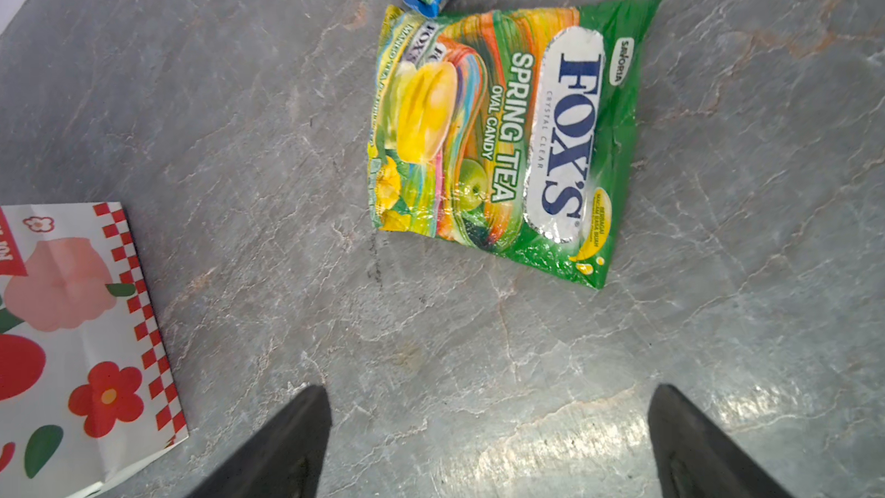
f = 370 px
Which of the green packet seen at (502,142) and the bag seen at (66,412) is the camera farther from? the bag
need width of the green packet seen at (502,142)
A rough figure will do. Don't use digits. five inches
